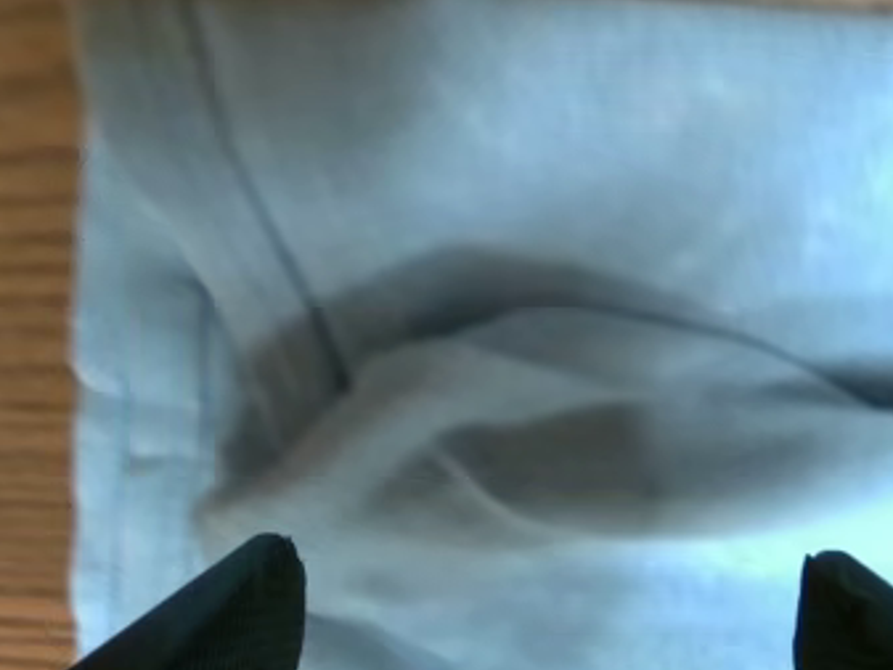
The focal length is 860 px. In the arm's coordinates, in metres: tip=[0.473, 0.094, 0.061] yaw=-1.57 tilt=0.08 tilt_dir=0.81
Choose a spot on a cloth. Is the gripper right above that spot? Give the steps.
Cloth: at (616, 297)
Where the gripper would land: (570, 339)
Gap right in the image: about 0.008 m
Gap up in the image: about 0.006 m
Image right, in the arm's axes = (cos(yaw), sin(yaw)) = (cos(-1.57), sin(-1.57)) = (0.001, -1.000)
Image up, in the arm's axes = (-sin(yaw), cos(yaw)) = (1.000, 0.001)
Move = gap right * image right + gap up * image up = 0.008 * (0.001, -1.000) + 0.006 * (1.000, 0.001) = (0.006, -0.008) m
Target = tip + move = (0.473, 0.094) + (0.006, -0.008) = (0.479, 0.086) m
Distance to move = sqrt(0.006^2 + (-0.008)^2) = 0.010 m
Lined up (within 0.02 m)? 0.010 < 0.02, so yes
